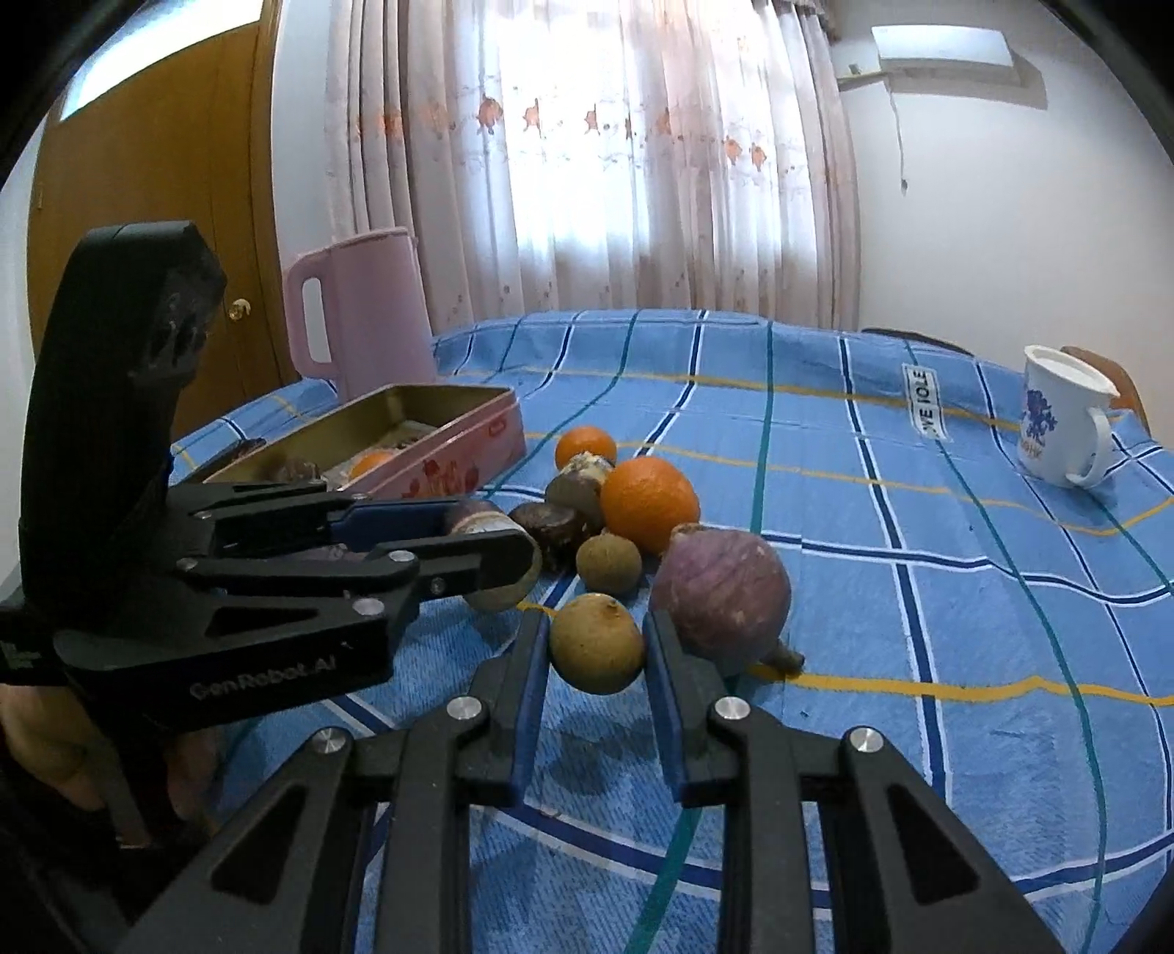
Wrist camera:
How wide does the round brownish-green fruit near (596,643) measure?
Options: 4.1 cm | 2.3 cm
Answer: 2.3 cm
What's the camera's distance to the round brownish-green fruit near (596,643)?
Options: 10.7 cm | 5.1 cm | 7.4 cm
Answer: 10.7 cm
